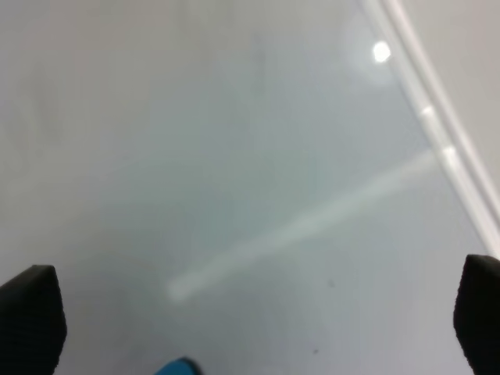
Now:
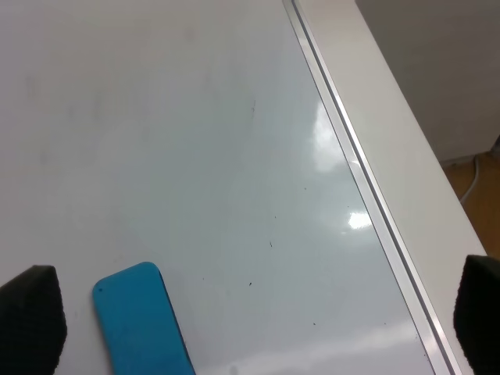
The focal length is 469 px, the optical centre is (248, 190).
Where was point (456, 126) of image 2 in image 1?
out of view
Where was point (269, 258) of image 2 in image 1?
[342, 316]
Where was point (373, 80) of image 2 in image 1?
out of view
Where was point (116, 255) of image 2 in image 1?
[140, 353]
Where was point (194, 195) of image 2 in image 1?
[214, 237]
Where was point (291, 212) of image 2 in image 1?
[353, 234]
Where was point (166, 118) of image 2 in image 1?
[141, 119]
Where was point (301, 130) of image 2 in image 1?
[336, 90]
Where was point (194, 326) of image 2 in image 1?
out of view
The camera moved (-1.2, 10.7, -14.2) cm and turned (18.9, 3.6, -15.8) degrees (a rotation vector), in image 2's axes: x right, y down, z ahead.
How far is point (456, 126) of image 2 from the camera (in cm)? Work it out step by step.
In image 1: out of view, so can't triangulate
Depth ≈ 109.5 cm
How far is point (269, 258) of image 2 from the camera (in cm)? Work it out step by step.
In image 1: (342, 316)
Lens distortion: small
Without the rotation = (342, 316) rotated by (-18.9, -3.6, 15.8) degrees = (258, 523)
Parallax in y = 523 - 258 = 265 px
Pixels from centre = 523 - 190 = 333 px
Depth = (focal length × move down - pixels from centre × move ahead) / parallax = (469 × 10.7 - 333 × (-14.2)) / 265 = (5018.3 - (-4728.6)) / 265 = 9746.9 / 265 = 36.8 cm
